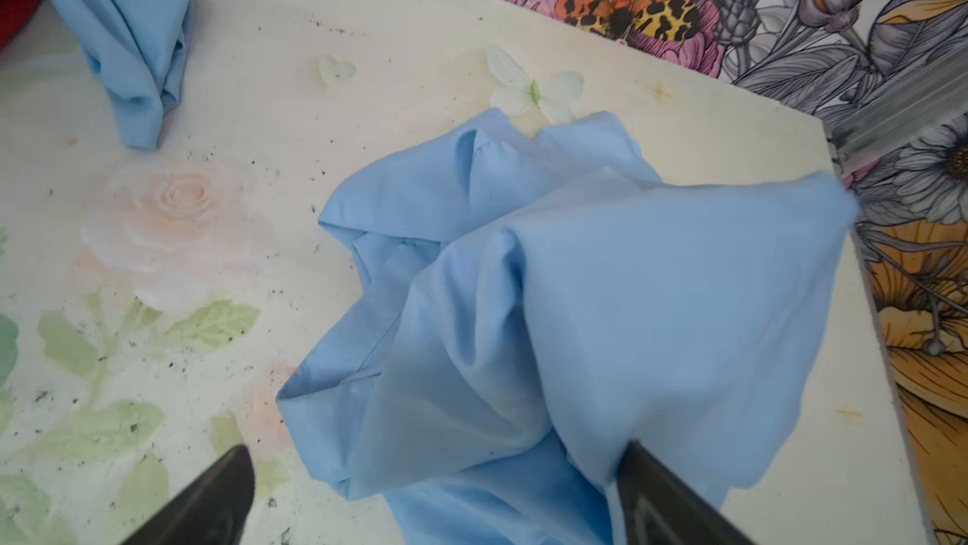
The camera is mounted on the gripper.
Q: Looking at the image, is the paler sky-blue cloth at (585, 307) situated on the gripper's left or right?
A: right
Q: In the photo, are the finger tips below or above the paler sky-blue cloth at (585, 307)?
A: below
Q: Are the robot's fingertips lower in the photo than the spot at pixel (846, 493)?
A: no
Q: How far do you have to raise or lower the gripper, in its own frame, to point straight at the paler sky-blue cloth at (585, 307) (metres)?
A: up 0.037 meters
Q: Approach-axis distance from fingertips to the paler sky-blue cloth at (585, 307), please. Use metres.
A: 0.012 meters
